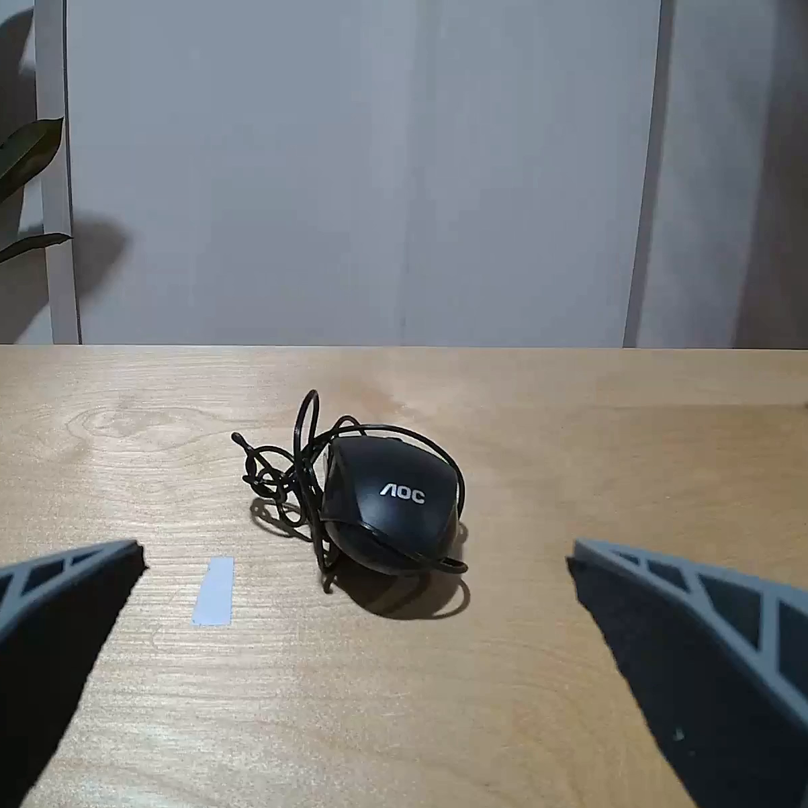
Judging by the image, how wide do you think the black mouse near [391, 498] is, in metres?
0.053 metres

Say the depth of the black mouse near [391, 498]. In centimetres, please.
24.3 centimetres

